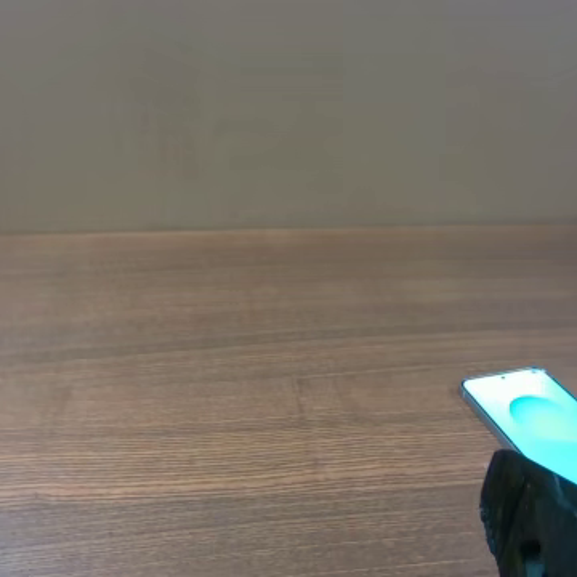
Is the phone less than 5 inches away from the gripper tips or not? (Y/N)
N

